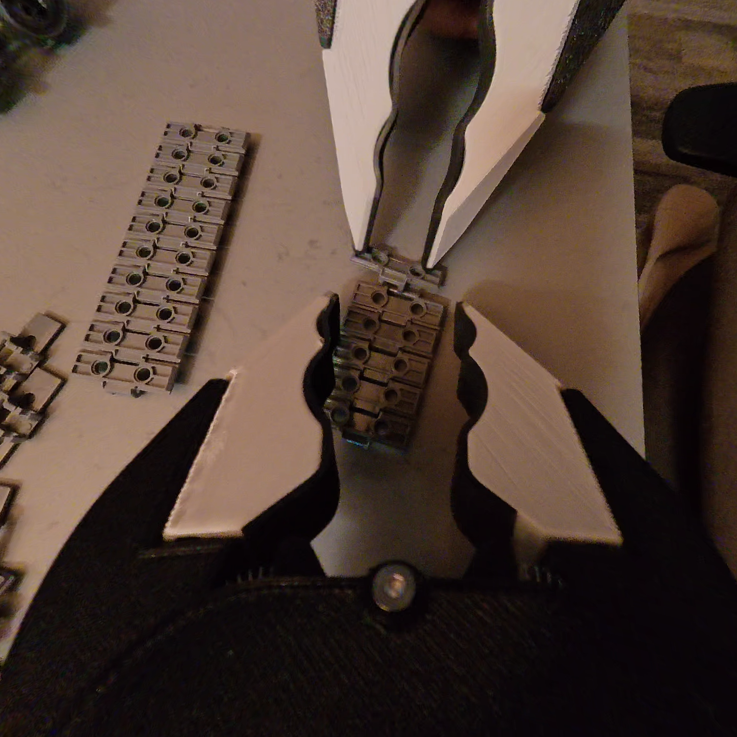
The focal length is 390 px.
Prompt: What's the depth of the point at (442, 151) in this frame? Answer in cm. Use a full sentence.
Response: The point at (442, 151) appears at a camera distance of 17.7cm.

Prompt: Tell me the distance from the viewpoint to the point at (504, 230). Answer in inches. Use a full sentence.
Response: From the lens, the point at (504, 230) is about 6.6in away.

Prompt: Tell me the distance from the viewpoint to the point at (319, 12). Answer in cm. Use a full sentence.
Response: The range from the camera to the point at (319, 12) is 10.9cm.

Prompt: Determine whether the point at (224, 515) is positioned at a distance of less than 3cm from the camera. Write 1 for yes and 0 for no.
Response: 0

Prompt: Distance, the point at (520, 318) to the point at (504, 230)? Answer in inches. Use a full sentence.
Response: Going straight from the point at (520, 318) to the point at (504, 230) covers 1.7in.

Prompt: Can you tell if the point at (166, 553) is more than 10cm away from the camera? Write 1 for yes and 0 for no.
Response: 0

